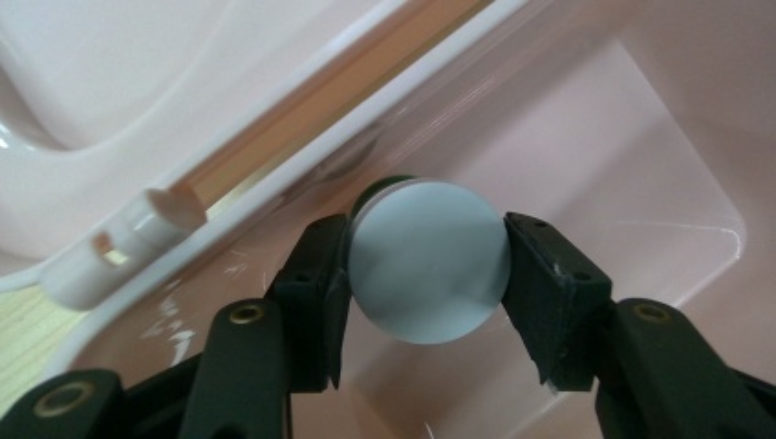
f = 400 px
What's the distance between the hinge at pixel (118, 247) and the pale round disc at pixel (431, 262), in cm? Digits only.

6.2

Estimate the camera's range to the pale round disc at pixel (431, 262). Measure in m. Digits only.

0.093

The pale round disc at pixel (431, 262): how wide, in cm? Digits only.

3.9

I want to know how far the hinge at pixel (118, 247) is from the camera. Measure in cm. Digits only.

5.6

